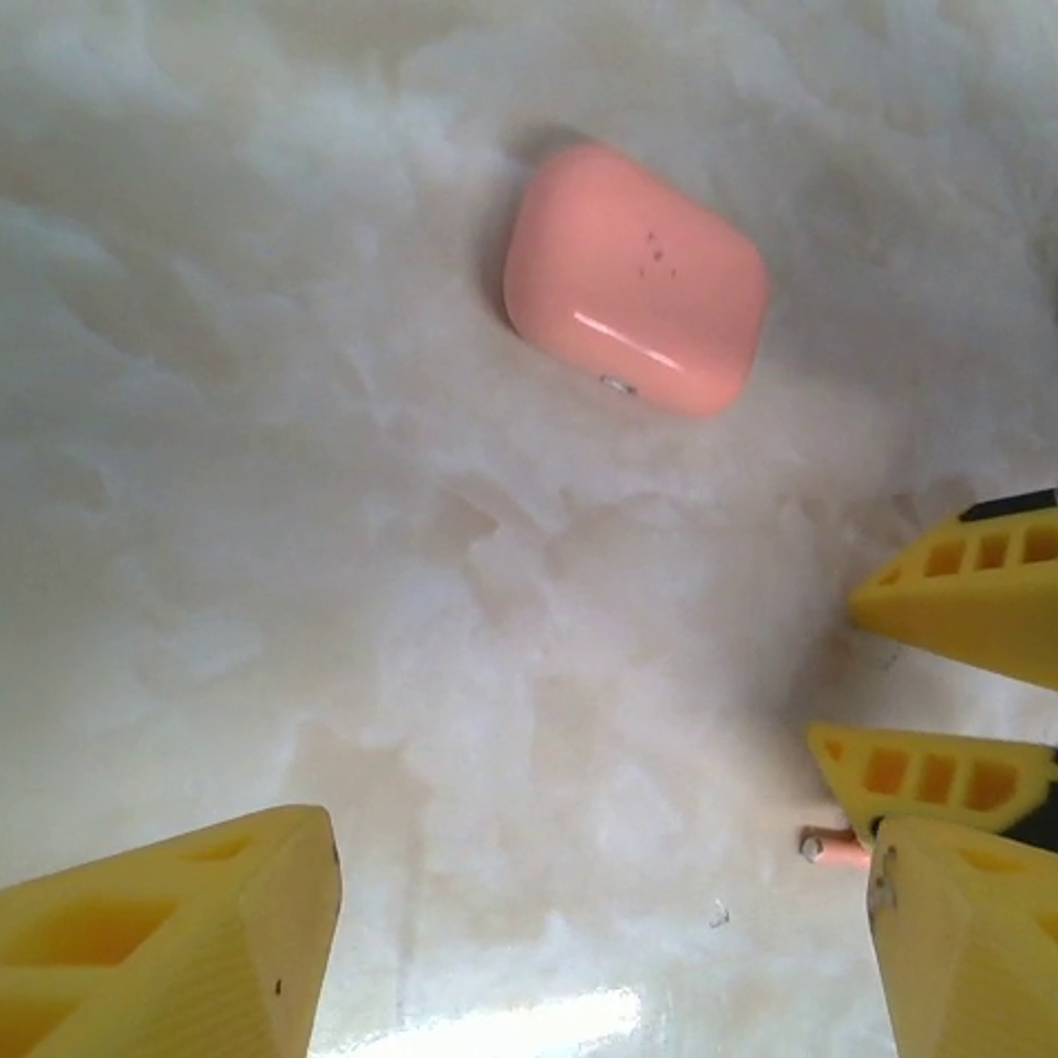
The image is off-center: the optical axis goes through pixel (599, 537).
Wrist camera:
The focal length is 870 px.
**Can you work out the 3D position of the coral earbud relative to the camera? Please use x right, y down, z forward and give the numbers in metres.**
(0.058, 0.076, 0.217)

